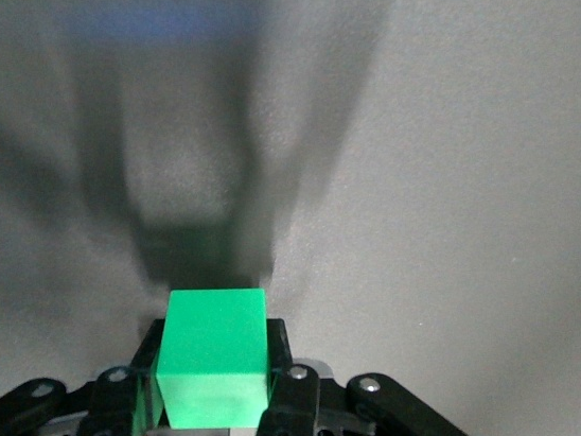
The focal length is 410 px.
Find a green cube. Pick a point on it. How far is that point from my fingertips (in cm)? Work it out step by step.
Where the fingertips would meet: pixel (219, 360), depth ≈ 16.4 cm
Green cube: pixel (212, 365), depth ≈ 12.5 cm
Ahead = object depth - fingertip depth = 12.5 - 16.4 = -3.9 cm
Right of the fingertips ≈ 0.0 cm
Down from the fingertips ≈ -1.3 cm
Total distance = √(ahead² + right² + down²) = √((-3.9)² + 0.0² + (-1.3)²) = 4.1 cm
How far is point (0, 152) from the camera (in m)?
0.13
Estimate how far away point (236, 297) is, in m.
0.15
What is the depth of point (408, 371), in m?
0.21
